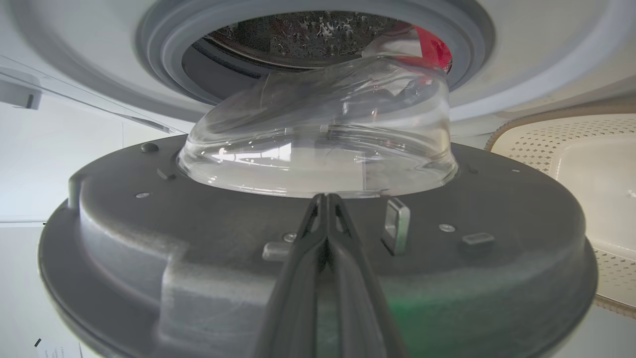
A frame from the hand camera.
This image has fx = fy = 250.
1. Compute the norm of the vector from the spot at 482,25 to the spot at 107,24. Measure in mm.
269
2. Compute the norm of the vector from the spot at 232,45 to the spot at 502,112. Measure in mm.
375
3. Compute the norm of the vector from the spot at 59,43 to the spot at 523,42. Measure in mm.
360
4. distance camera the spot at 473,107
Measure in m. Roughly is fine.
0.31
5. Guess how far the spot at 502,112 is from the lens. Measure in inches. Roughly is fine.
12
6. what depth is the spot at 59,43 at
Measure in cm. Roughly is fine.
18
